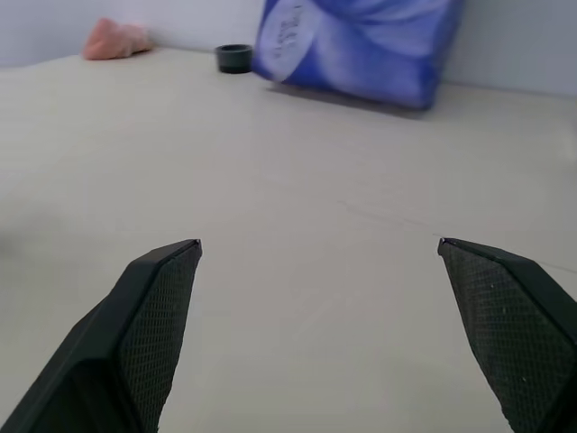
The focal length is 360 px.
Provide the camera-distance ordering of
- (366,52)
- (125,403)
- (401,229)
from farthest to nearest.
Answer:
(366,52), (401,229), (125,403)

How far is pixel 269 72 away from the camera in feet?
1.540

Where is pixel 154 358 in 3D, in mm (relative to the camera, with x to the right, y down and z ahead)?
(-25, 28, 69)

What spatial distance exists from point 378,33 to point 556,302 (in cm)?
40.3

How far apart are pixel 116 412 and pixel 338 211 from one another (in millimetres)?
213

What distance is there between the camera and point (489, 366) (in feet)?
0.254

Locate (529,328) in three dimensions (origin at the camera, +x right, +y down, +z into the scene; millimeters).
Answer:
(46, 21, 66)

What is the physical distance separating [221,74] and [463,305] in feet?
1.796

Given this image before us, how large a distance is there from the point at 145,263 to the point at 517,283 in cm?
7.7

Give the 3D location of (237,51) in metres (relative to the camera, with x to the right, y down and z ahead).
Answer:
(-0.076, -0.262, 0.562)

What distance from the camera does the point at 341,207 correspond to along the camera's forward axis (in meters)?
0.263

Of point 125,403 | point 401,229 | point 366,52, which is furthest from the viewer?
point 366,52

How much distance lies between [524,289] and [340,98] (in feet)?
1.406

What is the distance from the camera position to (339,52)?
41.9cm

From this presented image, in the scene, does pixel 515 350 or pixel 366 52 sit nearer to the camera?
pixel 515 350

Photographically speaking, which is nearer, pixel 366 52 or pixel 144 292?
pixel 144 292

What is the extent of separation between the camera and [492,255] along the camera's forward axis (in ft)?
0.261

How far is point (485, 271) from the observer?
0.081 m

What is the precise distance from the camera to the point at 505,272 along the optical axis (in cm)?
7.3

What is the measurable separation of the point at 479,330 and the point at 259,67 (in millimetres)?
458

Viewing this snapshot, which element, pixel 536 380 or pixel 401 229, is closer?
pixel 536 380

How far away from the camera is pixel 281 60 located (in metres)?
0.452

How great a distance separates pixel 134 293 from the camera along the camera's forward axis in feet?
0.220
